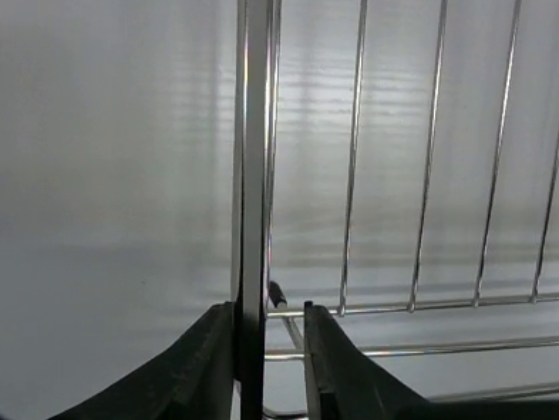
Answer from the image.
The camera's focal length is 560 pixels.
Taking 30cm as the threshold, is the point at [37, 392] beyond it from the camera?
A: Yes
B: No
B
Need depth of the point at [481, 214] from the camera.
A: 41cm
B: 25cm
B
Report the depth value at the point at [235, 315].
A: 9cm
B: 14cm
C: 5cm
B
